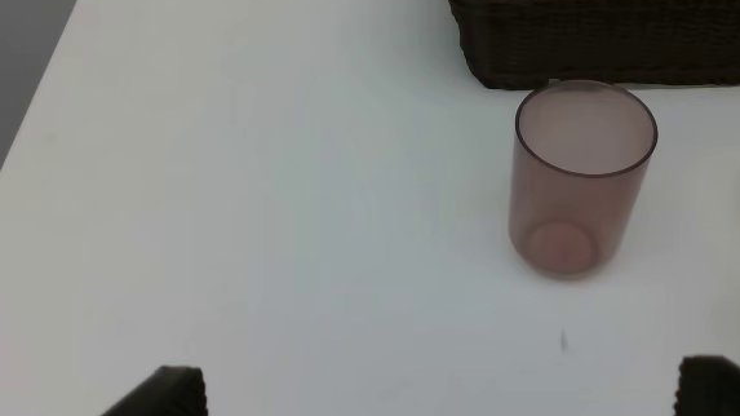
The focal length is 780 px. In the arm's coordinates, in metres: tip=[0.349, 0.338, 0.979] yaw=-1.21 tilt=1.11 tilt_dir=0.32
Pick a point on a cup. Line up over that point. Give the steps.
Cup: at (577, 178)
Going straight down, the gripper lands: below the image
Offset right in the image ≈ 0.083 m
Offset up in the image ≈ 0.183 m
Image right, in the arm's axes = (cos(yaw), sin(yaw)) = (cos(-1.21), sin(-1.21)) = (0.353, -0.936)
Image up, in the arm's axes = (-sin(yaw), cos(yaw)) = (0.936, 0.353)
Move = offset right × image right + offset up × image up = 0.083 × (0.353, -0.936) + 0.183 × (0.936, 0.353) = (0.201, -0.013) m
New position = tip + move = (0.349, 0.338) + (0.201, -0.013) = (0.550, 0.325) m
Distance to move = √(0.201² + (-0.013)²) = 0.201 m
Lined up already (within 0.02 m)? 0.201 ≥ 0.02, so no
